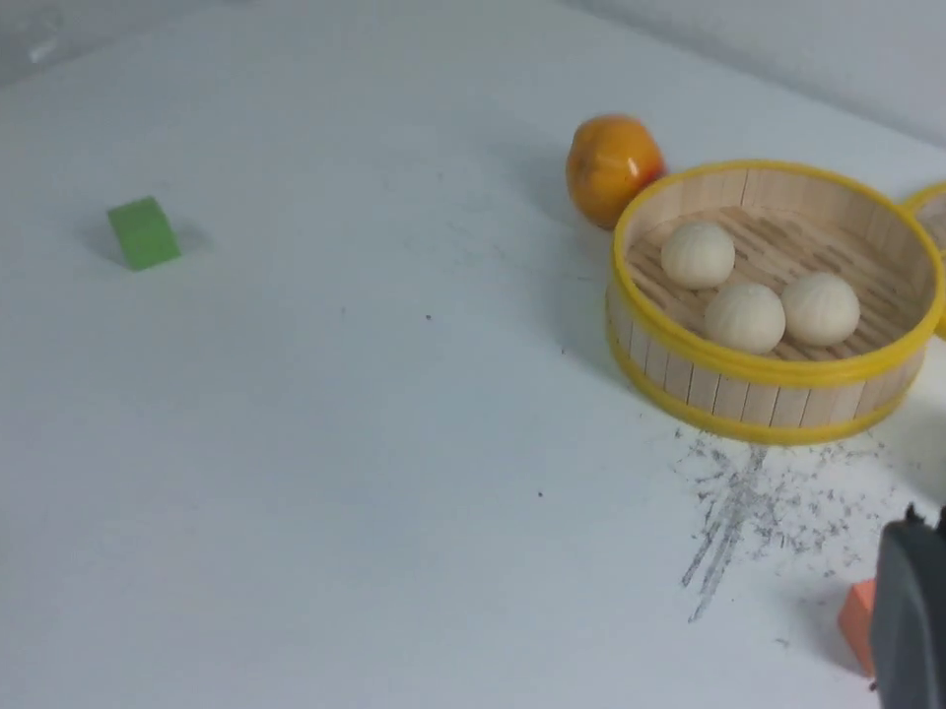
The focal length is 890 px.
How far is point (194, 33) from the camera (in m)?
0.991
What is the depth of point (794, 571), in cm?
50.1
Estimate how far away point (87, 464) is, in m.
0.549
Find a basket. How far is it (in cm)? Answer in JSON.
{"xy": [809, 223], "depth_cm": 68.5}
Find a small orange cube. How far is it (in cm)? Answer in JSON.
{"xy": [857, 594], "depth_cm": 45.1}
